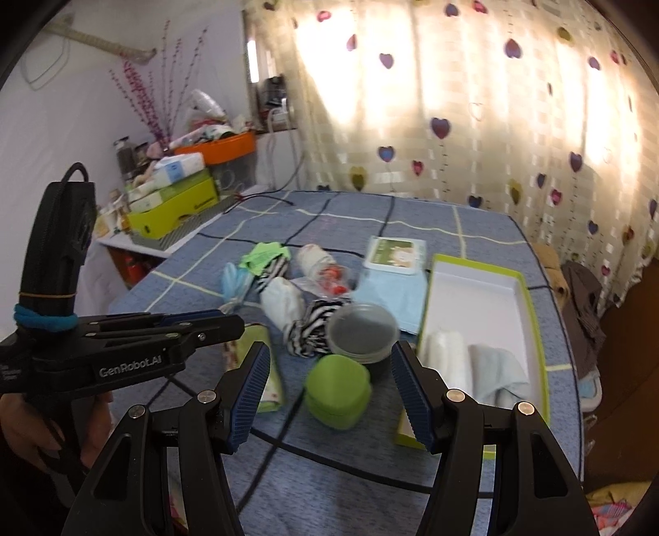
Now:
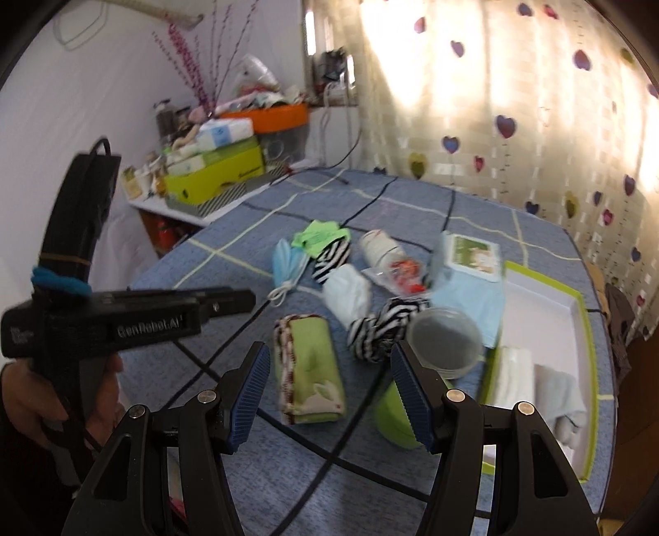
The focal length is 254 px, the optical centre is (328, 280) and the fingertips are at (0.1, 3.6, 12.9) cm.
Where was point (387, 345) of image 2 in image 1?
[314, 341]
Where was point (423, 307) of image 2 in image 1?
[345, 305]
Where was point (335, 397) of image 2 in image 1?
[272, 388]
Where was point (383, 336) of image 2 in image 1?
[310, 334]
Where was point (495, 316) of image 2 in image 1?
[416, 305]
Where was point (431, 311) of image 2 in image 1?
[349, 307]
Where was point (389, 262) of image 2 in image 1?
[319, 270]
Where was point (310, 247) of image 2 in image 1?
[254, 267]
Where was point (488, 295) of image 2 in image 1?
[407, 287]
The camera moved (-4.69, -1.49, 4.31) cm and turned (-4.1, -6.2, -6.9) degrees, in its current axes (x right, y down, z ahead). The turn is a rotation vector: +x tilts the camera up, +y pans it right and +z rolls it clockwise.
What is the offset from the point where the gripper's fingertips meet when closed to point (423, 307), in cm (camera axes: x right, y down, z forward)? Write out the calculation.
Match in image 1: (345, 305)
Lens distortion: too large to triangulate
Depth ≈ 24.1 cm
Right of the camera ≈ 9.5 cm
Down from the camera ≈ 2.7 cm
Offset = (right, down, depth) − fingertips = (9.5, 2.7, 24.1) − (0.1, 3.6, 12.9) = (9.4, -0.9, 11.2) cm
Is that point where the fingertips would close? no
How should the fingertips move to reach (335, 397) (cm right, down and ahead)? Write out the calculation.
Match in image 1: (272, 388)
Lens distortion: too large to triangulate
Depth ≈ 19.5 cm
Right of the camera ≈ 0.6 cm
Down from the camera ≈ 9.7 cm
Offset = (right, down, depth) − fingertips = (0.6, 9.7, 19.5) − (0.1, 3.6, 12.9) = (0.5, 6.1, 6.6) cm
Is that point where the fingertips would close? no
